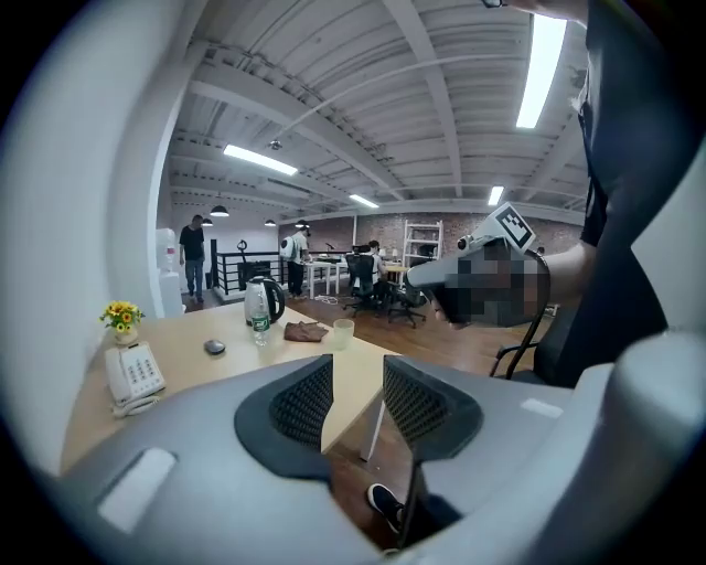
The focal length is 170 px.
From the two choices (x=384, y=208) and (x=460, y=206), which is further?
(x=384, y=208)

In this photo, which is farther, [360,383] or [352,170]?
[352,170]

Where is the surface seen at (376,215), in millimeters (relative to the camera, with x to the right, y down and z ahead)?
(698, -2080, 5204)

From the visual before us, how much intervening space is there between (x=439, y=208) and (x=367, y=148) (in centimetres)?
284.0

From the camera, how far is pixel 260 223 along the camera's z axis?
16.800 feet

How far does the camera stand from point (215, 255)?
3.088m

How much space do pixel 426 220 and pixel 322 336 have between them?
4.974m

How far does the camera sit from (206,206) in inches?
154.80

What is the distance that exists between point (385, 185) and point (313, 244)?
3.217 metres

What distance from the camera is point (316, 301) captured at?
3321 millimetres

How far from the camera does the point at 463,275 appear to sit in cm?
17.5

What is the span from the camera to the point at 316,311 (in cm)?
284.4

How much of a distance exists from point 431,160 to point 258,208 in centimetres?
531.2

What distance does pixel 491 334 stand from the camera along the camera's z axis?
2118 millimetres

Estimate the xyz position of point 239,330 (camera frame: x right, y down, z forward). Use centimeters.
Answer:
(-51.1, 22.7, 63.6)

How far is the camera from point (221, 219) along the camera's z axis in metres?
4.208

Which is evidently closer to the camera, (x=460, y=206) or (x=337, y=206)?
(x=460, y=206)

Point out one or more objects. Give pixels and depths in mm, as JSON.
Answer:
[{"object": "cup", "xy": [342, 333], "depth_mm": 587}]
